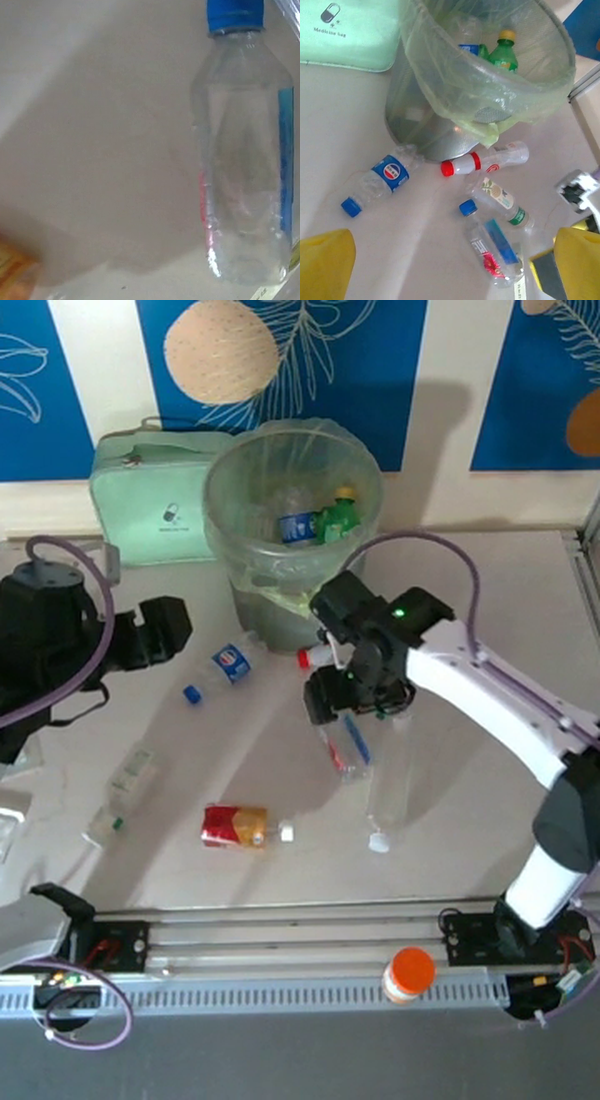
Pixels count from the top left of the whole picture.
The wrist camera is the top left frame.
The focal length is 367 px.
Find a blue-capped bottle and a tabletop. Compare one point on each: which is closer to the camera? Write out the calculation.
Blue-capped bottle: pixel (243, 185), depth: about 19.8 cm
Tabletop: pixel (60, 111), depth: about 25.0 cm
Compare the depths: 19.8 < 25.0
Closer: blue-capped bottle
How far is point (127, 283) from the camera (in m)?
0.275
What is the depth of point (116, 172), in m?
0.255
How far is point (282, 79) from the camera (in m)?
0.201
